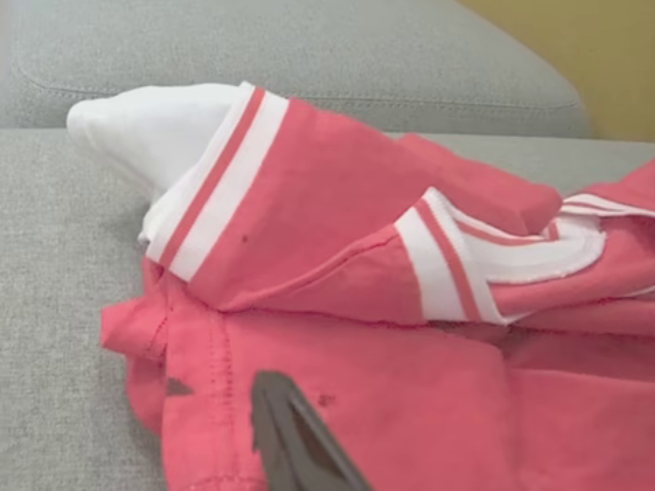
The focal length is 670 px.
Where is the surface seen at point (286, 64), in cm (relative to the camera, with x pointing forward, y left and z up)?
(61.5, 3.8, 15.5)

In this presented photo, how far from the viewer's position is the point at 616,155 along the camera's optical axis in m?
0.47

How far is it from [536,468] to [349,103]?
0.45m

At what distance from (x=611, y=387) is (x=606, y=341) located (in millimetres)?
31

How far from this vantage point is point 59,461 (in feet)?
0.57

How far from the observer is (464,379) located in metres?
0.20

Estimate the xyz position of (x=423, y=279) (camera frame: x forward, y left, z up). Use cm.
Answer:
(19.5, -2.4, -1.0)

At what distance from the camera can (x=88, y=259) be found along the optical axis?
0.26 m

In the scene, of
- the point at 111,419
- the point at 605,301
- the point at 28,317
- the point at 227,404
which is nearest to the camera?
the point at 227,404

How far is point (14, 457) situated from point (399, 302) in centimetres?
11.6

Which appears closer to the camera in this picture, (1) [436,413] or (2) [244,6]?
(1) [436,413]

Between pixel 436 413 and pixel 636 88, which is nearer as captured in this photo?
pixel 436 413

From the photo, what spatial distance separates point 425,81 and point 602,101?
21.7cm

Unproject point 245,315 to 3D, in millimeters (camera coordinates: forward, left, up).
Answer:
(191, 22, -19)

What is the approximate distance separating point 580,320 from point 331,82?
419 millimetres

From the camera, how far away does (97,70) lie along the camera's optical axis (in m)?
0.55

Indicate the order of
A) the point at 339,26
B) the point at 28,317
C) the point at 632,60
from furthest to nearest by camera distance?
the point at 632,60 > the point at 339,26 > the point at 28,317

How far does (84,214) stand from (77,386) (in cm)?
11.0

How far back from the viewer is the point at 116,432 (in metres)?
0.19

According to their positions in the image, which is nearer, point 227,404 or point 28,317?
point 227,404

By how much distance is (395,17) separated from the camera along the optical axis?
2.427 ft

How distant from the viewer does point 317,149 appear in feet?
0.69

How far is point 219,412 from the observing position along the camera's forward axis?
163mm
